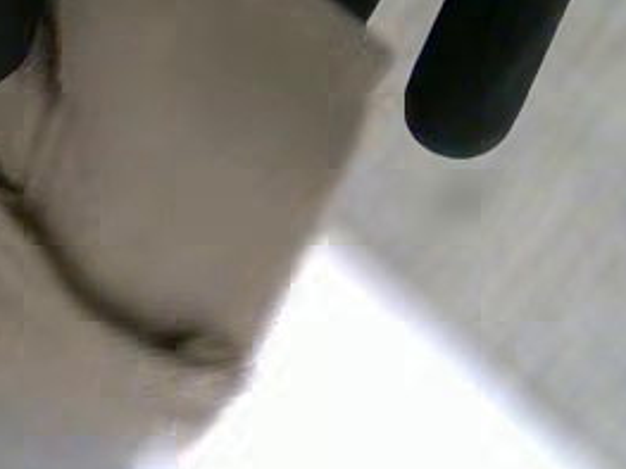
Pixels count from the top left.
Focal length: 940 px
Give an estimate of the distance between pixel (396,389) and pixel (317,332). Give it in centimeters. Digits only.
=> 4.9
What's the depth to pixel (317,332) in centimeters? Digits only.
=> 48.1
Along the viewing direction, how far away is pixel (484,455) in centimeters? Digits only.
=> 50.1
please estimate depth for pixel (391,265)
Give it in centimeters. Digits only.
=> 55.3
Work out how far pixel (579,413) is from the camera's viewpoint. Give it in centimeters. Digits only.
=> 53.6
Estimate the distance from the camera to pixel (491,463). Give it in centimeters. Digits only.
=> 50.0
What's the depth of pixel (396,389) in this frame in centimeters? Digits only.
=> 49.3
At what distance from the camera does pixel (429,241) appear in centimeters? Digits only.
=> 54.5
